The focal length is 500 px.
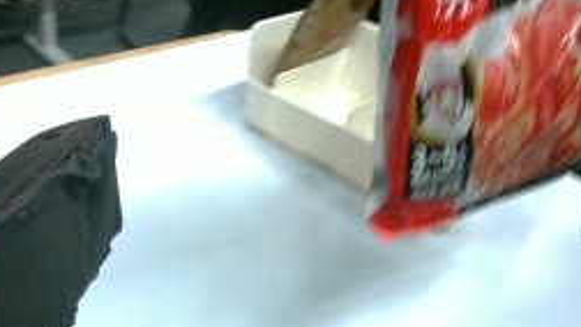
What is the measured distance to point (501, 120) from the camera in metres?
0.221

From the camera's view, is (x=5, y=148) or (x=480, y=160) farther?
(x=5, y=148)

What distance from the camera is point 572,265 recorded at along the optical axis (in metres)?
0.391

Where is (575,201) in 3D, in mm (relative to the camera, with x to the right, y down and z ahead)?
(271, 36, 468)

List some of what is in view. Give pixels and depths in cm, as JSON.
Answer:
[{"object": "red-and-black seasoning pouch", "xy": [499, 19], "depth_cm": 20.4}]

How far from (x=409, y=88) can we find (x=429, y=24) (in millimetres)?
27

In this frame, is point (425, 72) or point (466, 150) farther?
point (466, 150)

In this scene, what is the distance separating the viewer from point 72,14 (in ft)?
6.916

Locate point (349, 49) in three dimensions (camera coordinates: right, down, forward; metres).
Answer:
(0.061, -0.118, 0.508)

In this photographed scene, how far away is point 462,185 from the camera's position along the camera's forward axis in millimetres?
225

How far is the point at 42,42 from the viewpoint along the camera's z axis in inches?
68.93

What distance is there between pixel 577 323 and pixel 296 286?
19.6cm

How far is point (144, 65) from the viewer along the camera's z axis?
1.733 ft

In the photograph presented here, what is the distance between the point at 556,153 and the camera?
25.0cm

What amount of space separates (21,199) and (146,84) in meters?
0.456

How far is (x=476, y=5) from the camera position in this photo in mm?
197

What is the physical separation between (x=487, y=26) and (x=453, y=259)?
0.216 m

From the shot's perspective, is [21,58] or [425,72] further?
[21,58]
